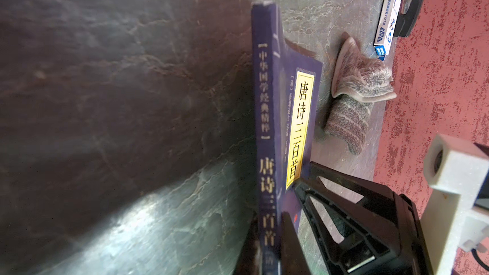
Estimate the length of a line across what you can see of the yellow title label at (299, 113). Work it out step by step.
Real size ≈ 8.5 cm
Edges: (291, 183), (305, 73)
Size in the image = √((305 - 291)² + (183 - 73)²) = 111 px
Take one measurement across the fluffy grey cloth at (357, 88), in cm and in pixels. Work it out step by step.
Real size ≈ 9.8 cm
Edges: (329, 134), (376, 58)
Size in the image = √((376 - 329)² + (134 - 58)²) = 89 px
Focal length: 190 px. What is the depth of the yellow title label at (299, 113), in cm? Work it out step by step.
Depth = focal length × real size / size in the image = 190 × 8.5 / 111 = 14.5 cm
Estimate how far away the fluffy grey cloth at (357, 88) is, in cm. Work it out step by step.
Depth = focal length × real size / size in the image = 190 × 9.8 / 89 = 20.9 cm
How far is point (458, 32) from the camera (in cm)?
43.7
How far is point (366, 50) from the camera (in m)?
0.305
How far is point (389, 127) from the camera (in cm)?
55.3
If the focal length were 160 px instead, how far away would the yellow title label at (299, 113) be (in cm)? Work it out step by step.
Depth = focal length × real size / size in the image = 160 × 8.5 / 111 = 12.3 cm
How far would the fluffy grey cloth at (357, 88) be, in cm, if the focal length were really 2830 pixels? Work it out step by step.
Depth = focal length × real size / size in the image = 2830 × 9.8 / 89 = 311.6 cm
